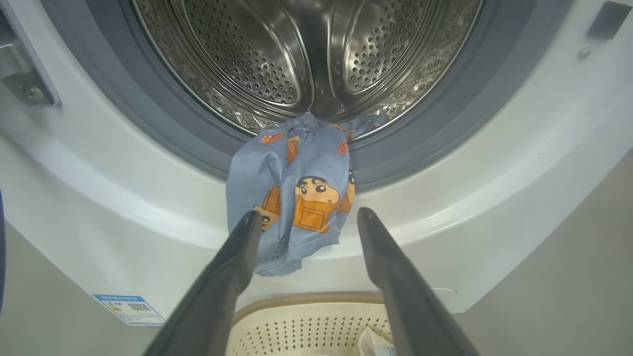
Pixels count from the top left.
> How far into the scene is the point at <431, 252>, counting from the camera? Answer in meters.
It's 0.278 meters away.
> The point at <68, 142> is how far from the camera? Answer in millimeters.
It's roughly 180 millimeters from the lens.
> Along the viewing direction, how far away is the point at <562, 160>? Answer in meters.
It's about 0.199 meters away.
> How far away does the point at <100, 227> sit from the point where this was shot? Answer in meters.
Looks like 0.217 meters.
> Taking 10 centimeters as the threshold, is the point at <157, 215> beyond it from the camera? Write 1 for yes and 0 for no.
1
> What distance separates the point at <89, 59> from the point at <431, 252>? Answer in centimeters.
About 34.9 centimeters.
